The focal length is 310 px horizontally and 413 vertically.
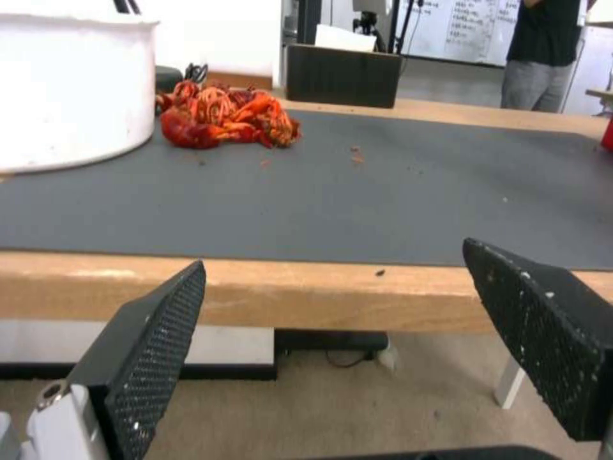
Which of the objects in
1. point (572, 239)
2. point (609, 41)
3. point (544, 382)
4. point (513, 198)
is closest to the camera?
point (544, 382)

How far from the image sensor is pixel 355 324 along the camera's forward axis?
17.5 centimetres

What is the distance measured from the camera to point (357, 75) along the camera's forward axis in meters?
0.613

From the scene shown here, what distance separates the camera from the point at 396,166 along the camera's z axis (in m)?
0.335

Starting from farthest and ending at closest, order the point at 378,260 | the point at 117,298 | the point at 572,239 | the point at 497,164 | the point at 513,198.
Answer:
the point at 497,164 > the point at 513,198 > the point at 572,239 > the point at 378,260 > the point at 117,298

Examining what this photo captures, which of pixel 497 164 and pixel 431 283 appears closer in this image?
pixel 431 283

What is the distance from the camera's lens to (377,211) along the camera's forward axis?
24.4cm

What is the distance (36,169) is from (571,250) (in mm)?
407

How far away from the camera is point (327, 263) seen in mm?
185

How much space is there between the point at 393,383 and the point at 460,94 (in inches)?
101.28

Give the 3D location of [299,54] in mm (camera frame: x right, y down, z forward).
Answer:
(-12, -256, 587)

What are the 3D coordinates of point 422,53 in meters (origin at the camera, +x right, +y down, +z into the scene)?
(0.976, -1.128, 2.568)

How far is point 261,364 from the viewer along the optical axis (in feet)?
3.523

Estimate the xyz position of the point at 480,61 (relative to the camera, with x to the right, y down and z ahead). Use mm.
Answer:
(1496, -1106, 2620)

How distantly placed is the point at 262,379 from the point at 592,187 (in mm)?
973

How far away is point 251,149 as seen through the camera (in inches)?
13.29

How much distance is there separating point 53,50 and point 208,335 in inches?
35.19

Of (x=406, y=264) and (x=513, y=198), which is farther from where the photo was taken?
(x=513, y=198)

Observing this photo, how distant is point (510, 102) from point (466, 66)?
3.802ft

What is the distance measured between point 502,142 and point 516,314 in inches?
19.22

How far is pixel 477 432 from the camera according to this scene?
100.4 cm

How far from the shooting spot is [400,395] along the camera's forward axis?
3.555 feet

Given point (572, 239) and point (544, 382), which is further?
point (572, 239)
